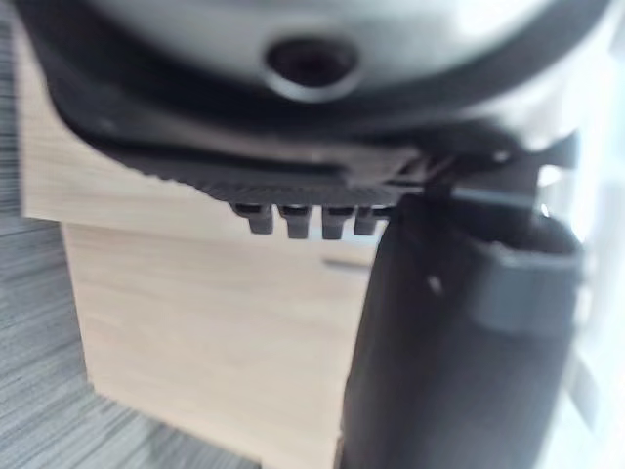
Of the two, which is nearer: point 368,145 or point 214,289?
point 368,145

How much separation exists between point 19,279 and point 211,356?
0.426 meters

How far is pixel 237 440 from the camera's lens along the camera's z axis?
550mm

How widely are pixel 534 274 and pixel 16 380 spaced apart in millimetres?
879

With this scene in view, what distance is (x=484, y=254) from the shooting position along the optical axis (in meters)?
0.047

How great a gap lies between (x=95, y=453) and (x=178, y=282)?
2.112 feet

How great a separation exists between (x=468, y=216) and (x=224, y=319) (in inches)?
19.77

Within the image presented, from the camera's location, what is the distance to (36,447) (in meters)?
0.612

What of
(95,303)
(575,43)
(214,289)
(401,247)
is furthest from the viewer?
(95,303)

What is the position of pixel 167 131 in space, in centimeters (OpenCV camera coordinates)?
(-2.7, -2.1, 5.0)

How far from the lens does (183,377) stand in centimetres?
55.6

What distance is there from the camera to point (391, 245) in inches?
2.51

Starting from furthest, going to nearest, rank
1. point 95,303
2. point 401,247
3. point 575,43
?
point 95,303 → point 401,247 → point 575,43

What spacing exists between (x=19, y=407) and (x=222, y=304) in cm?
51.6

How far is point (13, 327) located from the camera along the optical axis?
0.561 metres

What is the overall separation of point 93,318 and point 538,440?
0.764 m

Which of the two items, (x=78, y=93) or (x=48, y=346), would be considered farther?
(x=48, y=346)

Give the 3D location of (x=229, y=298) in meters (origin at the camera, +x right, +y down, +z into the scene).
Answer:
(-0.158, 0.078, 0.480)

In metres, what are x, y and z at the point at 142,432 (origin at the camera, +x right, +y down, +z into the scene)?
(-0.568, 0.560, 0.898)

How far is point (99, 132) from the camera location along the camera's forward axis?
5.0 centimetres

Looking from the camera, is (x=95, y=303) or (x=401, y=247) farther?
(x=95, y=303)

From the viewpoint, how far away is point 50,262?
2.029 feet

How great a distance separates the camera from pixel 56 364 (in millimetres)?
645
